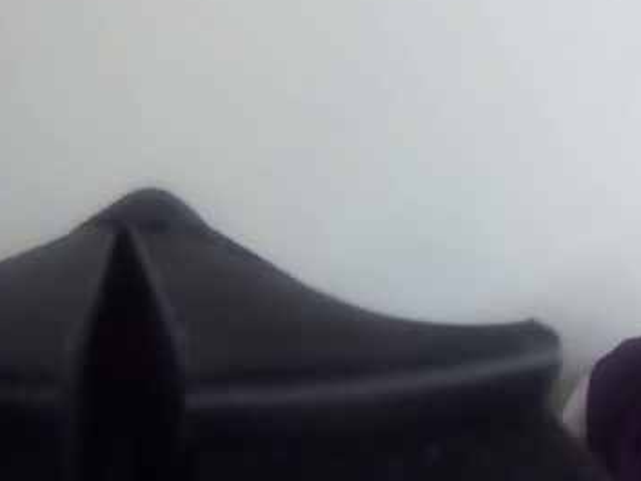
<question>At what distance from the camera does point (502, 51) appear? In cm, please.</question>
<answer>47.0 cm.</answer>
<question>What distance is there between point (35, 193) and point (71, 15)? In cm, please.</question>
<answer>15.9 cm.</answer>
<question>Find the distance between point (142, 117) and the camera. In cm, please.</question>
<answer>47.2 cm.</answer>
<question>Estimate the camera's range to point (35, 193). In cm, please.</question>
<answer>49.3 cm.</answer>
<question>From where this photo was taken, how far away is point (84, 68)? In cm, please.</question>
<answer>45.4 cm.</answer>
